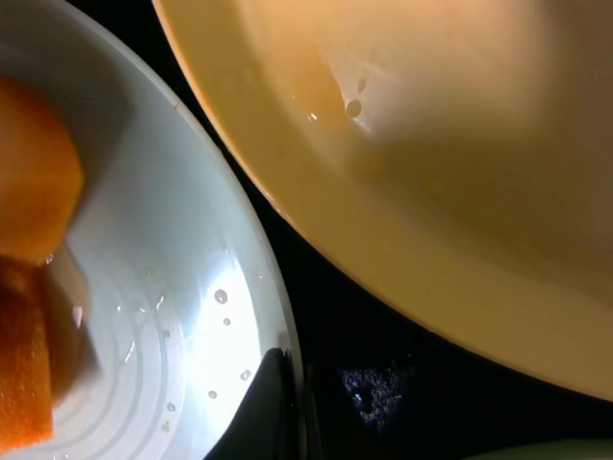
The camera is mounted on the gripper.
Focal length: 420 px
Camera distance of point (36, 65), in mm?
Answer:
I'd estimate 94 millimeters.
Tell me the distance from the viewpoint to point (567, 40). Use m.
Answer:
0.077 meters.
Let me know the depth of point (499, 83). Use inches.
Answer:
The depth is 3.1 inches.
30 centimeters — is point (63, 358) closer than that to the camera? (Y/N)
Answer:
Y
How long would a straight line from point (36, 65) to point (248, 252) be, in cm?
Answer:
Looks like 6.7 centimeters.
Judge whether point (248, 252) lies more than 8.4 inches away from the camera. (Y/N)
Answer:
N
